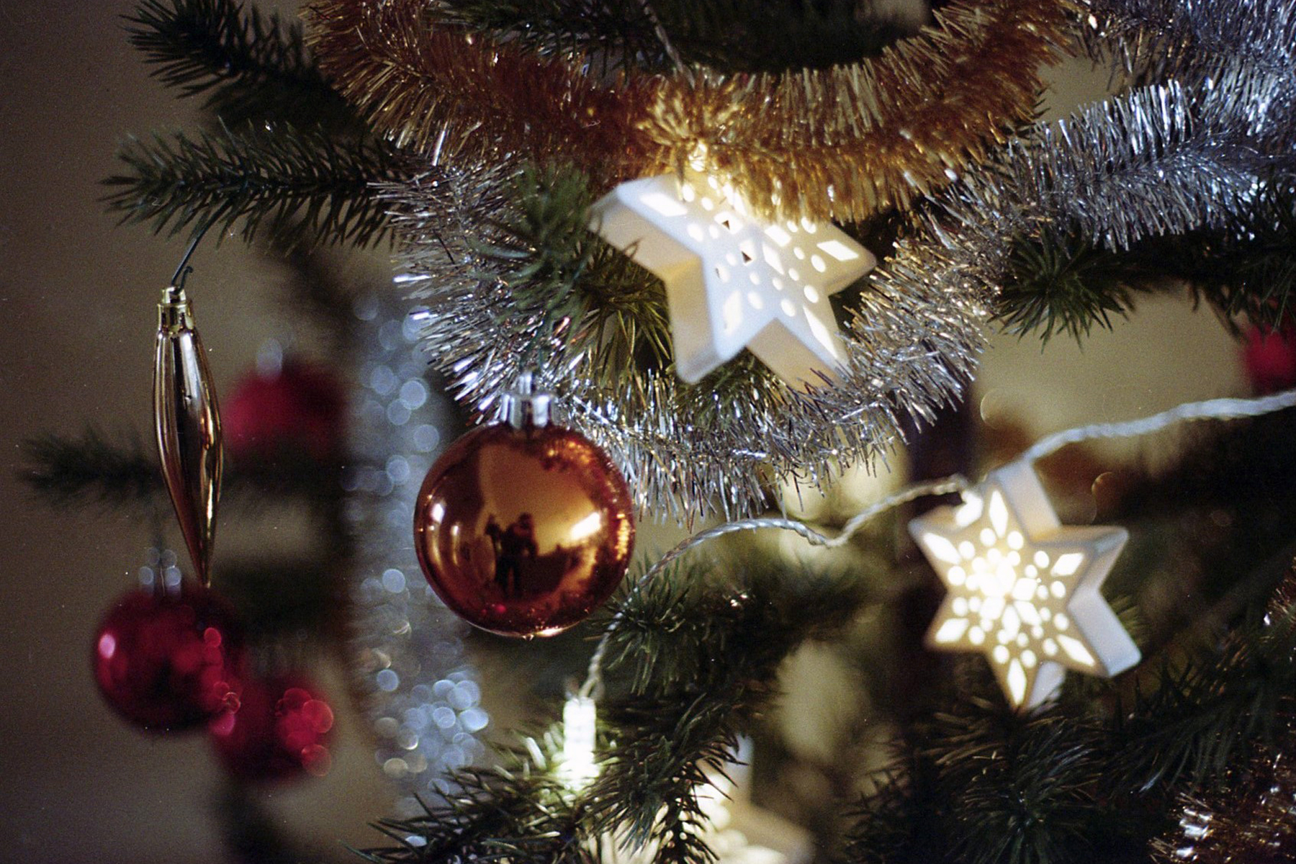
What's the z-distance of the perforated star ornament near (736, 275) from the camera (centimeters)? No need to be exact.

Somewhere near 35 cm.

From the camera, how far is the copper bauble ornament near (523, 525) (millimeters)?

I'd estimate 322 mm.

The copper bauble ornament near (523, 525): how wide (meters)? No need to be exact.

Something like 0.06 m.

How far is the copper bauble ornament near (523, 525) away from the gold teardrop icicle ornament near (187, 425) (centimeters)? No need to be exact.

approx 13 cm

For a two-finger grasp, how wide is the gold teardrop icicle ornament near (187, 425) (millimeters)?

20 mm or so.

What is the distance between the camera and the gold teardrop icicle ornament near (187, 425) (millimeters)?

Roughly 391 mm from the viewpoint.

